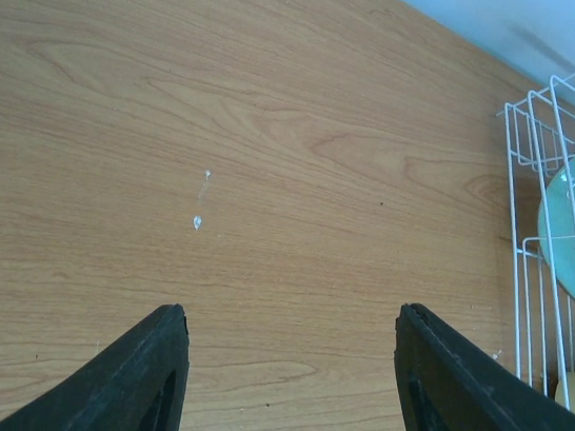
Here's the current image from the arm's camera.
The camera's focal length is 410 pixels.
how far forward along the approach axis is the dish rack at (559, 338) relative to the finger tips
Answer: around 21.8 centimetres
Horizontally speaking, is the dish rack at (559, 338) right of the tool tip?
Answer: yes
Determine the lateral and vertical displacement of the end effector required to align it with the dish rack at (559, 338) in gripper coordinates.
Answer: right 25.7 centimetres / down 22.6 centimetres
